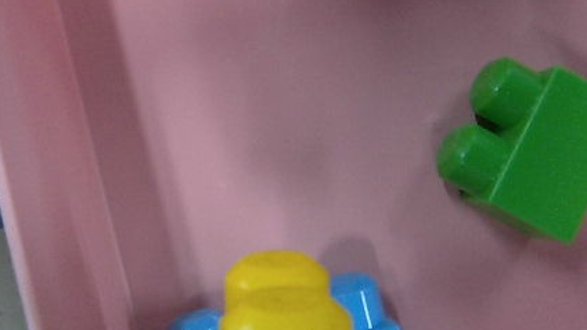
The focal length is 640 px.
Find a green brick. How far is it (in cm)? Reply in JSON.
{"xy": [536, 157], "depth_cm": 25.7}
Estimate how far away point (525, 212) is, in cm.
25.7
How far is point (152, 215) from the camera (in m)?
0.29
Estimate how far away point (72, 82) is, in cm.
28.7
